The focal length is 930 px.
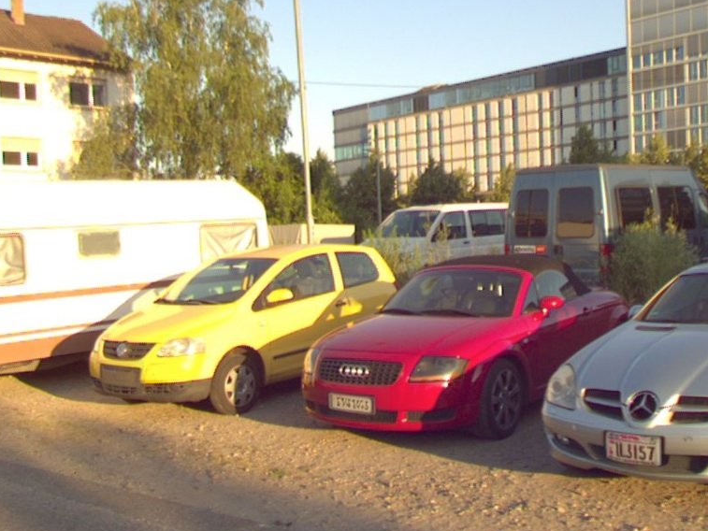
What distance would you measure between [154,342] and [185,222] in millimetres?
3893

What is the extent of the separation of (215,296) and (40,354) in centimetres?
285

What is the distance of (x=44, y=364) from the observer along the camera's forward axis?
11372mm

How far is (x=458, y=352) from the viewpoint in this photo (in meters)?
6.99

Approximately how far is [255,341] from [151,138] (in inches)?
927

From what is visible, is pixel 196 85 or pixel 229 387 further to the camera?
pixel 196 85

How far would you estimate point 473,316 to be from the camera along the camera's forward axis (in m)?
7.61

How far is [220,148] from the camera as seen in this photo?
106 ft

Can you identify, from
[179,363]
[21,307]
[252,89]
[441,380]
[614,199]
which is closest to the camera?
[441,380]

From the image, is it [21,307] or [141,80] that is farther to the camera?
[141,80]

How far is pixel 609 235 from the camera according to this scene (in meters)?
13.6

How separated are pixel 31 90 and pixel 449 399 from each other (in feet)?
132

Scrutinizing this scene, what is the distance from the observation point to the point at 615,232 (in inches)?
537

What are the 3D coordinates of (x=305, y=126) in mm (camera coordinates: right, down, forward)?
(-719, -2013, 13953)

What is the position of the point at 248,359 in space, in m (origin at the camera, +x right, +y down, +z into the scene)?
(-1.00, 0.87, 8.93)

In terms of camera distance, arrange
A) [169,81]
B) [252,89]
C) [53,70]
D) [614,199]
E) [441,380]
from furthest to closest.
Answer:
[53,70] > [169,81] > [252,89] > [614,199] > [441,380]

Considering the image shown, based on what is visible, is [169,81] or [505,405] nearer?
[505,405]

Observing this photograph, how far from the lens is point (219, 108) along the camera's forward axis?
101 ft

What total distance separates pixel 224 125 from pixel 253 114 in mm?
1270

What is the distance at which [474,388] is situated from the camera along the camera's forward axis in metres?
6.95

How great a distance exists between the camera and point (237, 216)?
42.2ft

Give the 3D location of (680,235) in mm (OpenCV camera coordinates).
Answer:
(4935, -449, 13896)

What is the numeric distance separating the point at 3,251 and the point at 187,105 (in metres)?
23.9
